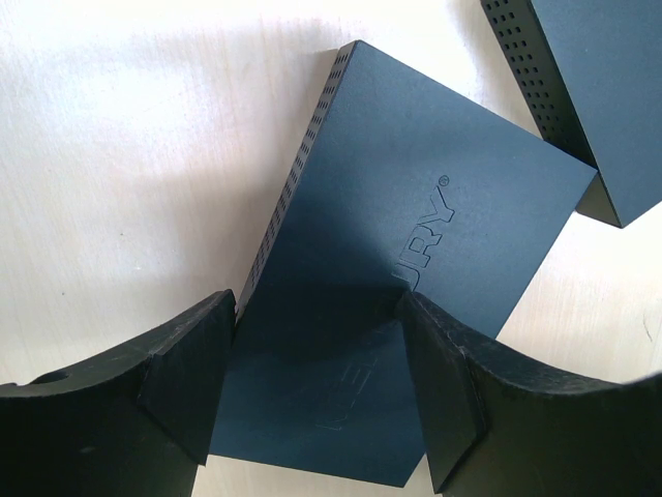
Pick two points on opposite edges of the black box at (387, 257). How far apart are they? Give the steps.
True size ≈ 15.3 cm
Edge pixels: (274, 464), (472, 103)
Size in pixels = √((472 − 274)² + (464 − 103)²) = 412 px
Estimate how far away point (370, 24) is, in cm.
13.6
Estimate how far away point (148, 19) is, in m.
0.124
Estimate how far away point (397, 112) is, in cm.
12.3
